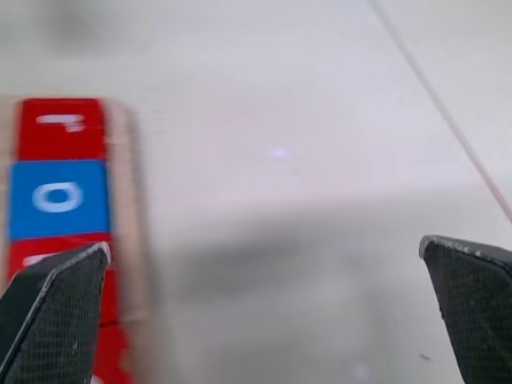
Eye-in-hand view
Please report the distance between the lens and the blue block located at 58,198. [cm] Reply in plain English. The blue block located at 58,198 sits 15.2cm from the camera.
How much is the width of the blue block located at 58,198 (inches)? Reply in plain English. The estimated width of the blue block located at 58,198 is 1.3in.
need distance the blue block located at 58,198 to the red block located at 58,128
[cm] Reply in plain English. The segment joining the blue block located at 58,198 and the red block located at 58,128 has a length of 3.3cm.
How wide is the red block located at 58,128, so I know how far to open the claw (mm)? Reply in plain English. The real-world width of the red block located at 58,128 is close to 31mm.
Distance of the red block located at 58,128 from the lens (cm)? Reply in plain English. From the viewpoint of this photo, the red block located at 58,128 is 16.9cm away.
